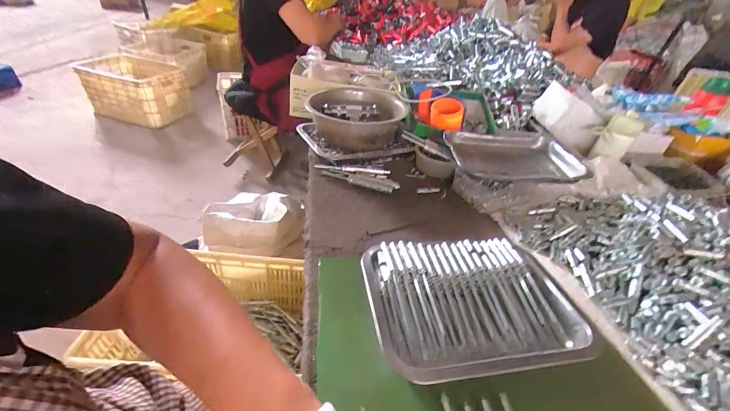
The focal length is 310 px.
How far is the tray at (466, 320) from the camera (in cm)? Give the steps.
Endpoints: (379, 349), (583, 317)
True span ≈ 25.9 cm
Span in pixels = sqrt((583 - 379)^2 + (349 - 317)^2) = 206 px
Depth = focal length * true span / span in pixels = 310 * 25.9 / 206 = 39.0 cm
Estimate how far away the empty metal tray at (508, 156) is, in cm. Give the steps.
Endpoints: (444, 134), (592, 175)
True span ≈ 31.9 cm
Span in pixels = sqrt((592 - 444)^2 + (175 - 134)^2) = 154 px
Depth = focal length * true span / span in pixels = 310 * 31.9 / 154 = 64.2 cm
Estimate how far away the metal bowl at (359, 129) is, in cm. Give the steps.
Endpoints: (305, 107), (408, 107)
True span ≈ 24.3 cm
Span in pixels = 408 - 305 = 103 px
Depth = focal length * true span / span in pixels = 310 * 24.3 / 103 = 73.1 cm
